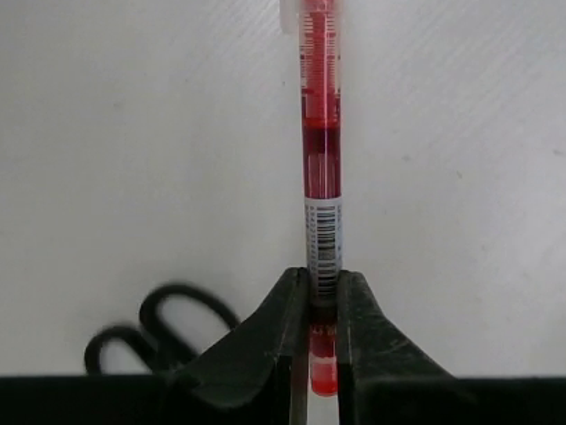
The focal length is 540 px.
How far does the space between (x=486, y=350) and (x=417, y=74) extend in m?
0.113

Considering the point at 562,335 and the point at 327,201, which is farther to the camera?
the point at 562,335

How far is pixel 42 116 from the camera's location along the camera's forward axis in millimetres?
209

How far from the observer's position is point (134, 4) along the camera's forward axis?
0.197 metres

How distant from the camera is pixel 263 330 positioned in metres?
0.099

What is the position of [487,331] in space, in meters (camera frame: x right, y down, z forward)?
(0.082, 0.048, 0.208)

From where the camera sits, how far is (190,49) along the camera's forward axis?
0.650 ft

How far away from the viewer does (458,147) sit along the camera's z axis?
0.639 ft

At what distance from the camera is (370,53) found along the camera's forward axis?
0.628ft

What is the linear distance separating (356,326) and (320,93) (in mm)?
58

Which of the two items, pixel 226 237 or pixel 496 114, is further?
pixel 226 237

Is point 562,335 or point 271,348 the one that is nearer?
point 271,348

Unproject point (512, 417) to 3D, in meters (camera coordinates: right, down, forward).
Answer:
(0.014, 0.012, 0.030)

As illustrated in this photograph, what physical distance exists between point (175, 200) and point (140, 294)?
41 mm

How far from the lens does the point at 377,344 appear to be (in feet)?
0.293

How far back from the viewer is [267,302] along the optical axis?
0.116 meters

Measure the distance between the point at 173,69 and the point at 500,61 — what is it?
11.7 cm

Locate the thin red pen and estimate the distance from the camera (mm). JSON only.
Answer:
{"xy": [321, 146], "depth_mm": 133}
